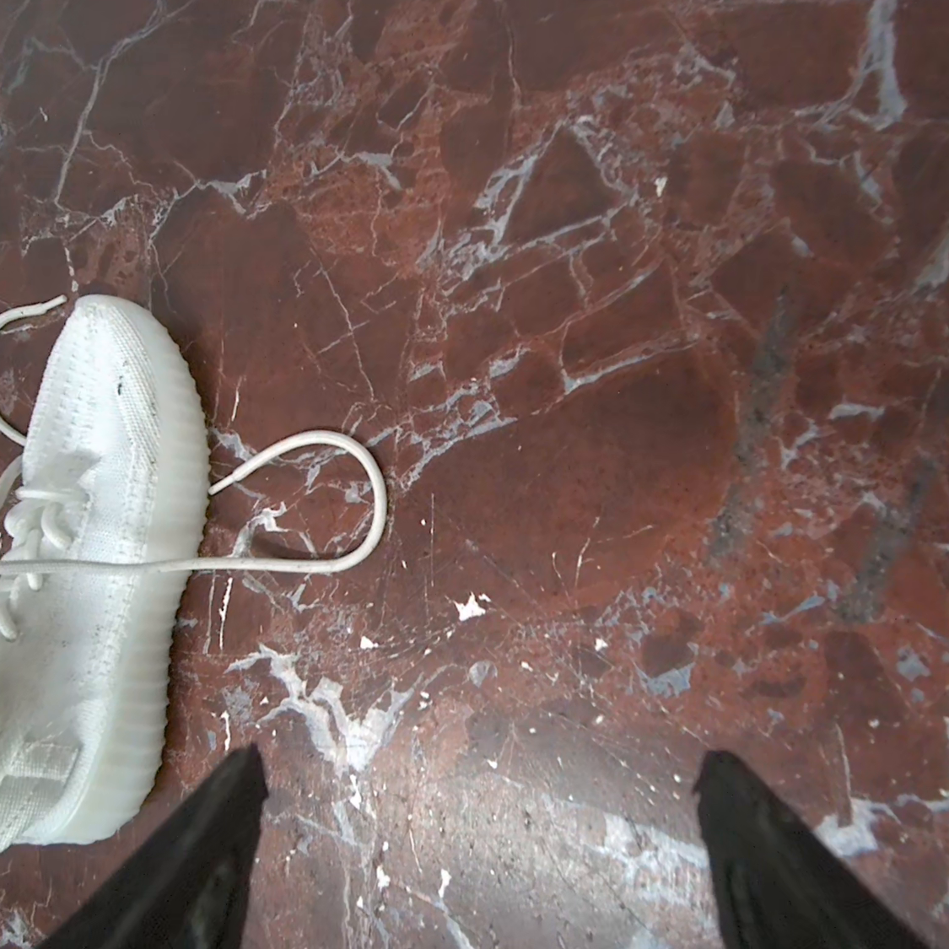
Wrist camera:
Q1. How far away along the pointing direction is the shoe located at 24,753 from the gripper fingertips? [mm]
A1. 97

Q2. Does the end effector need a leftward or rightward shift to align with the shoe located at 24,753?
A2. left

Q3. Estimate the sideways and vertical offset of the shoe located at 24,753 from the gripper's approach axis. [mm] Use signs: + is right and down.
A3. [-183, 122]

